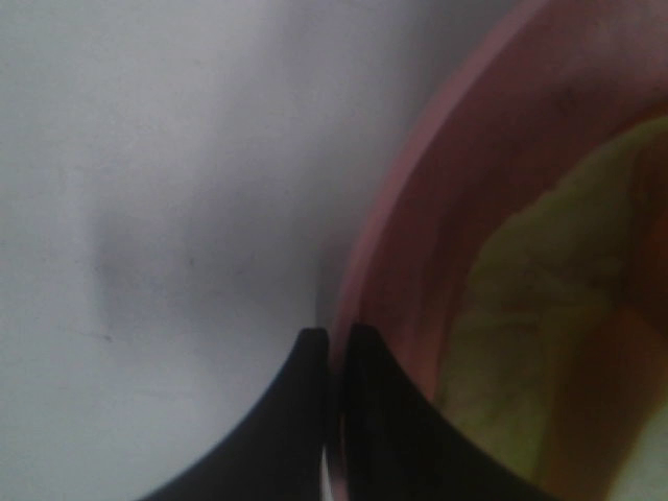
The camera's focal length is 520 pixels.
(1) Quick check: how far is the surface at x=132, y=394 from the surface at x=480, y=428? [mm] Reply in plain English.
Solution: I'd say 91 mm.
(2) I'd like the distance from the camera to the surface at x=132, y=394. [mm] Reply in plain English.
Solution: About 140 mm.
(3) depth from camera for the surface at x=172, y=118
[mm] Reply in plain English.
Solution: About 120 mm.
(4) What's the camera's distance to the surface at x=91, y=49? [mm] Reply in plain English.
Solution: The depth is 115 mm.
(5) What's the camera depth reading for the surface at x=452, y=313? [mm] Reply in plain English.
Solution: It's roughly 128 mm from the lens.
